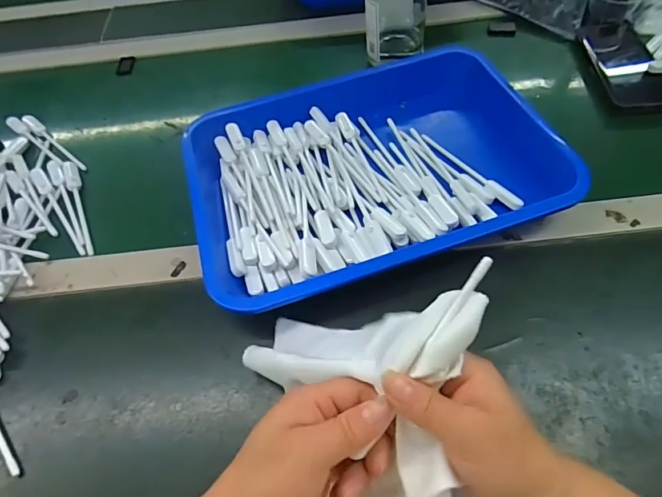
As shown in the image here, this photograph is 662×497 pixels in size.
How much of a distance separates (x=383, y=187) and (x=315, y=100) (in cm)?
16.2

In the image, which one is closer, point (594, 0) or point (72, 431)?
point (72, 431)

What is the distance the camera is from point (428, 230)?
1.278 ft

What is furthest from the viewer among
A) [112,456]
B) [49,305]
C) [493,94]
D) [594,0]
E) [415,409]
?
[594,0]

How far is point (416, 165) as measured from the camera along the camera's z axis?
0.46 meters

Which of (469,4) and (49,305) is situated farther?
(469,4)

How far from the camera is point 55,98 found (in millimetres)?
606

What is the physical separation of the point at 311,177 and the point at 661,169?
0.38 metres

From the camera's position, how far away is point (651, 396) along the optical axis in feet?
1.04

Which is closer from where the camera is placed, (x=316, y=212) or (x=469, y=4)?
(x=316, y=212)

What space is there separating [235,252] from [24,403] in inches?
8.46

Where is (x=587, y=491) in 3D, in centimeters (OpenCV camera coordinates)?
(14.0, 13.2, 22.4)

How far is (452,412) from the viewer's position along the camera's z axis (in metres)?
0.23

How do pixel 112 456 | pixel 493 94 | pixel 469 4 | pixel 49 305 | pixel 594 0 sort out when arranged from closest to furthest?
pixel 112 456, pixel 49 305, pixel 493 94, pixel 594 0, pixel 469 4

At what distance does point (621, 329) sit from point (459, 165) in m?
0.22

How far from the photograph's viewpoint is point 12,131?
22.24 inches

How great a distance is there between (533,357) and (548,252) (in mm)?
110

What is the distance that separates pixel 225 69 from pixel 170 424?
490mm

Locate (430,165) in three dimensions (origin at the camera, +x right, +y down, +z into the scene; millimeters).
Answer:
(108, -89, 452)

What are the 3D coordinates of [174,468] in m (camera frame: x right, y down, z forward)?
(-0.119, 0.169, 0.333)

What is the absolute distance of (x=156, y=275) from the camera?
42.6cm

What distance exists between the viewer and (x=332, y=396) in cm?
25.4

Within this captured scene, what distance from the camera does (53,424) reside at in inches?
14.19
